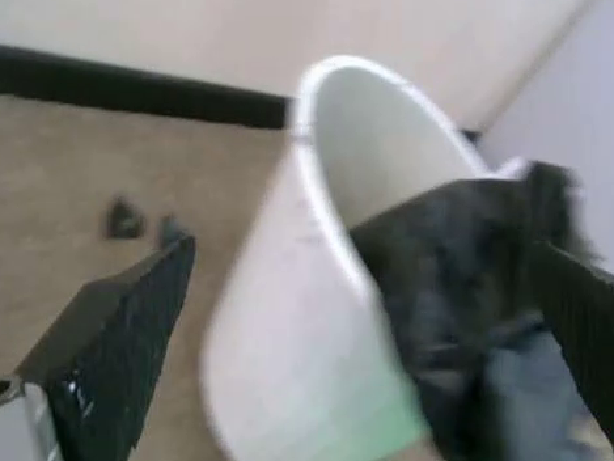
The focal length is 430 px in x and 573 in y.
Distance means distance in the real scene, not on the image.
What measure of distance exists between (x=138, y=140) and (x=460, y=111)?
0.77 meters

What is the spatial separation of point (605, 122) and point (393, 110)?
30.64 inches

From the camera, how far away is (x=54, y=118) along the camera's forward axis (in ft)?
1.72

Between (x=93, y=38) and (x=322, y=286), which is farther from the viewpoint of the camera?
(x=93, y=38)

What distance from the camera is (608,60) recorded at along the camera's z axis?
932 millimetres

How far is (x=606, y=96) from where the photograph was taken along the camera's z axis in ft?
3.07

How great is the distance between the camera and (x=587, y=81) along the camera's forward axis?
96.7 centimetres

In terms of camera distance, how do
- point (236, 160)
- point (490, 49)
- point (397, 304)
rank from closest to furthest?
point (397, 304) → point (236, 160) → point (490, 49)

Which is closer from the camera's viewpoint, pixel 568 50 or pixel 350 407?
pixel 350 407

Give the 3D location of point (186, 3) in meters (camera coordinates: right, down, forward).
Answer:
(-0.148, -0.210, 0.537)

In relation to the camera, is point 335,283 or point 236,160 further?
point 236,160

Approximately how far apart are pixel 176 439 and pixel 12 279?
0.643 feet

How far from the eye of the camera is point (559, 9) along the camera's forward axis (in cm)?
92.5

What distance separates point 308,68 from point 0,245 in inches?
18.33

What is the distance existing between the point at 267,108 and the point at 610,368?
2.190ft

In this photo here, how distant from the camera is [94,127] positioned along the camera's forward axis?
0.55 metres

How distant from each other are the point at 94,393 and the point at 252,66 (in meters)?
0.61

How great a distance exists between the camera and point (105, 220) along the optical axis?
1.644 feet

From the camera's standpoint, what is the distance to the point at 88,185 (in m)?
0.51

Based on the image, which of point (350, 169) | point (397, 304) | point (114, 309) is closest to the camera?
point (114, 309)

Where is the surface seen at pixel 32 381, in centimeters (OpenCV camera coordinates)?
(-4.7, 1.9, 7.3)

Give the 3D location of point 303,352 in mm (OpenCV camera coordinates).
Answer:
(-2, 69, 315)

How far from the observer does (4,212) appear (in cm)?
44.4
